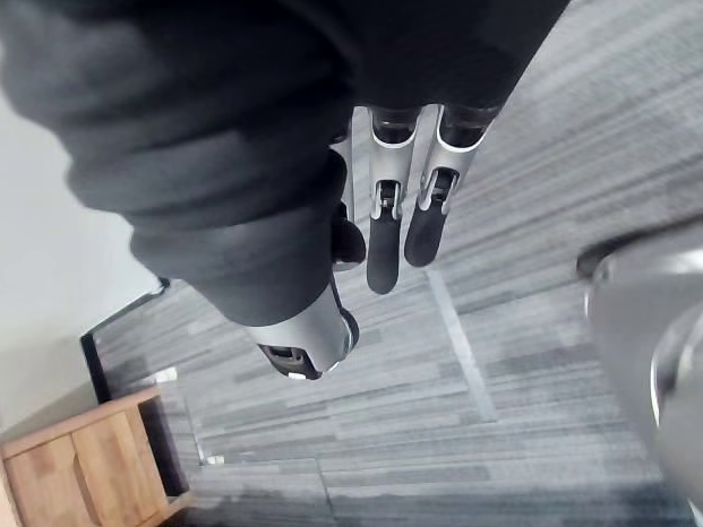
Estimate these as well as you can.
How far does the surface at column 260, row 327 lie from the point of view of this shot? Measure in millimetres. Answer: 85 mm
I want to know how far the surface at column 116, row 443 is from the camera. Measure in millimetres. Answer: 1039 mm
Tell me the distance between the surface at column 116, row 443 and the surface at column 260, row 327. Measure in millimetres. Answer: 1321 mm
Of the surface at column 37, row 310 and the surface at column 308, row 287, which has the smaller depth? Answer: the surface at column 308, row 287
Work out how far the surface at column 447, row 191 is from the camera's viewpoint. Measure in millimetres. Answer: 148 mm
